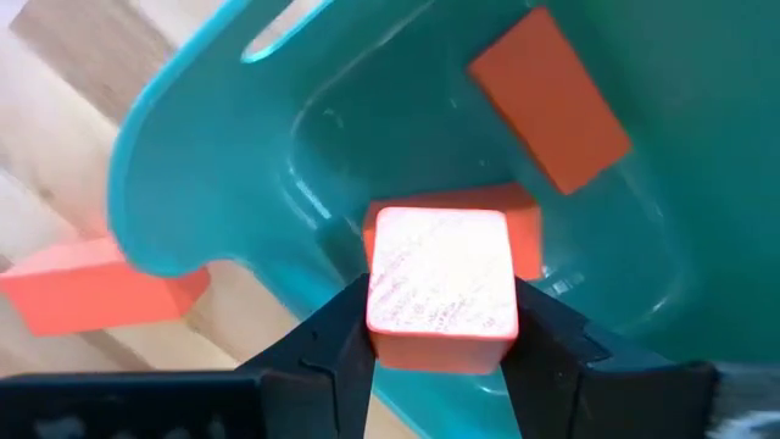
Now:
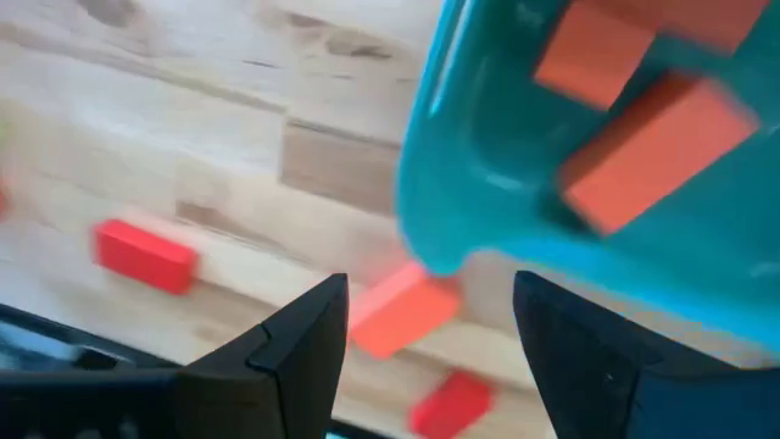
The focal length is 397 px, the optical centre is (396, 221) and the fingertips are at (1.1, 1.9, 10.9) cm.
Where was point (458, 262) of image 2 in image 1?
[187, 267]
